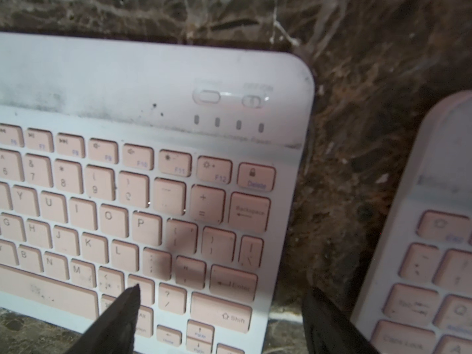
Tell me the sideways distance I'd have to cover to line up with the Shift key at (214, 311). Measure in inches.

Left: 0.1in.

